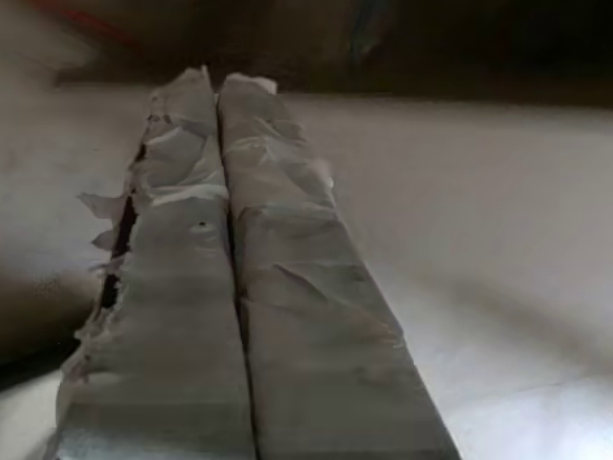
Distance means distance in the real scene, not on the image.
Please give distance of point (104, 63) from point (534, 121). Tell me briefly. Best guess: 0.401 metres.
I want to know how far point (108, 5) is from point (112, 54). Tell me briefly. roughly 0.040 metres
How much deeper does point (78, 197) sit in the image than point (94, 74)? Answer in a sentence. I'd say 0.145 metres.
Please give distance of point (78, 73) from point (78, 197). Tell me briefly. About 0.164 metres, straight-line.
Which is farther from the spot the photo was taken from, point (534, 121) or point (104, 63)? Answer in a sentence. Point (104, 63) is the farther one.
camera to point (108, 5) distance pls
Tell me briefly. Estimated at 0.628 metres.
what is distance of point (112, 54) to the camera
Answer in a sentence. I'd estimate 0.621 metres.
